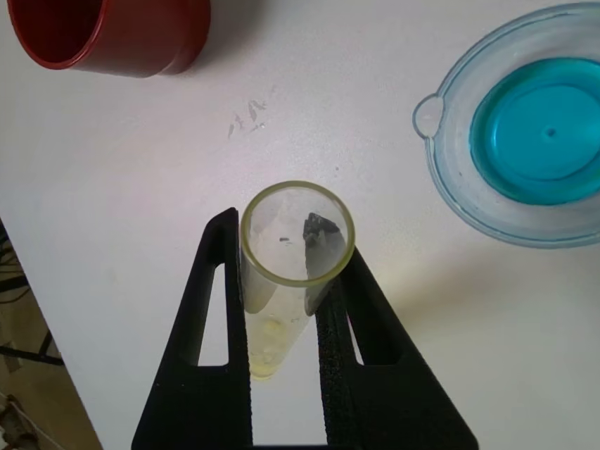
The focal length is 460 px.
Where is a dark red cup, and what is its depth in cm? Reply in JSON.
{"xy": [108, 27], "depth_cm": 22.0}
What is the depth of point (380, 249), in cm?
25.5
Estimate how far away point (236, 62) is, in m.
0.286
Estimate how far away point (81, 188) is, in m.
0.384
